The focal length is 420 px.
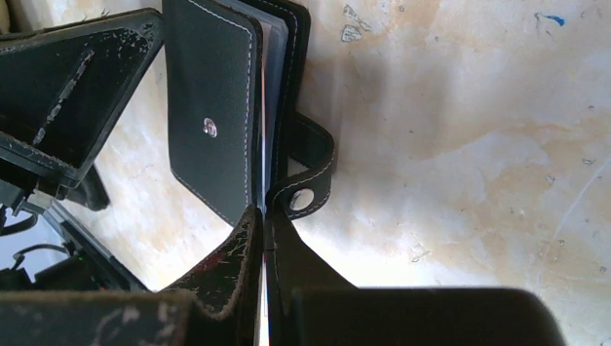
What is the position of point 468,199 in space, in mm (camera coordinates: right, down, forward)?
(49, 8, 132)

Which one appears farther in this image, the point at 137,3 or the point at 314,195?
the point at 137,3

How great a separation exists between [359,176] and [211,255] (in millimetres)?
78

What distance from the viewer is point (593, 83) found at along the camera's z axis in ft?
0.324

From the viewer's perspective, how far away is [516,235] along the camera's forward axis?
0.416 feet

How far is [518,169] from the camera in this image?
0.118m

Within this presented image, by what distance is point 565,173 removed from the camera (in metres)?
0.111

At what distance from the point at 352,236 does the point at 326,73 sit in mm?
67

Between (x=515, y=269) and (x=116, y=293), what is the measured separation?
0.127 metres

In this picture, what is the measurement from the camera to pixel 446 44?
0.118m

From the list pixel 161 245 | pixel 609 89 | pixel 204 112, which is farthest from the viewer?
pixel 161 245

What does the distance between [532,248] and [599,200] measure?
0.078 feet

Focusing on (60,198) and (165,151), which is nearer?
(60,198)

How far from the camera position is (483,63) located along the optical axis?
11.3cm

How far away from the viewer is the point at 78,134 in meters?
0.183

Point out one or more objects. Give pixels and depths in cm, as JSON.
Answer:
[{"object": "thin credit card", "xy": [264, 127], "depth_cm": 15.2}]

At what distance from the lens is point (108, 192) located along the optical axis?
0.384m

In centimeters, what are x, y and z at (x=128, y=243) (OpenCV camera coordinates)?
(-17.4, 6.9, 40.4)
